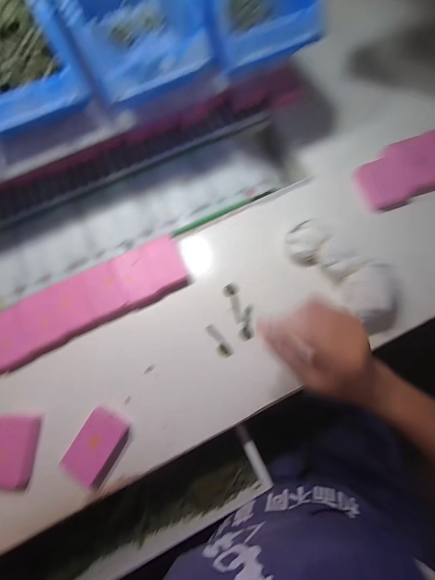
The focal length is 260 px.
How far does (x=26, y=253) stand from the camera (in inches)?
14.40

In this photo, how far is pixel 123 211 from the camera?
1.234 feet

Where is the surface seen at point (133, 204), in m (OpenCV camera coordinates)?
(-0.124, -0.126, 0.379)

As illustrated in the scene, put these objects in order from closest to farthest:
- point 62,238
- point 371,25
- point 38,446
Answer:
point 38,446 → point 62,238 → point 371,25

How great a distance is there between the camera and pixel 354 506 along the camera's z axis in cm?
30.8

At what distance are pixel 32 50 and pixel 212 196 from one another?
0.237m

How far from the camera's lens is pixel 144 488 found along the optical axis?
1.217 ft

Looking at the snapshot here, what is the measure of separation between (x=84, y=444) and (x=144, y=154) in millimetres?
410

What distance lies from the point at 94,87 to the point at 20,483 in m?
0.432

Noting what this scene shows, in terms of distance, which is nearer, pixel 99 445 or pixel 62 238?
pixel 99 445

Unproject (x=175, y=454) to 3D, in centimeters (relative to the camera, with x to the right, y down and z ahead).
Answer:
(-4.9, 19.6, 30.5)

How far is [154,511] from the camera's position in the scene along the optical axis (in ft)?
1.194

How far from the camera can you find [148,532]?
36.5 centimetres

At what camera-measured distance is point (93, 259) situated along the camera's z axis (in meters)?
0.358

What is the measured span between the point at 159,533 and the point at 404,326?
0.439 m

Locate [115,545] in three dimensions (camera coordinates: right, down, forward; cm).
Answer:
(-14.5, 36.5, 36.6)

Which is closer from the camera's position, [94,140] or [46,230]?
[94,140]

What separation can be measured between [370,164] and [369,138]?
4.9 cm

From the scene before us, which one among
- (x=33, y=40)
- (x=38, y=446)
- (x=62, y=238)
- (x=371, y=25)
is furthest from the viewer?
(x=371, y=25)

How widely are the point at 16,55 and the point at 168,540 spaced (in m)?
0.582

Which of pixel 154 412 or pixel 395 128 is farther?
pixel 395 128

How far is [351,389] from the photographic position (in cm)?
22.9

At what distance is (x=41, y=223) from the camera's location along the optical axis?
0.381 metres
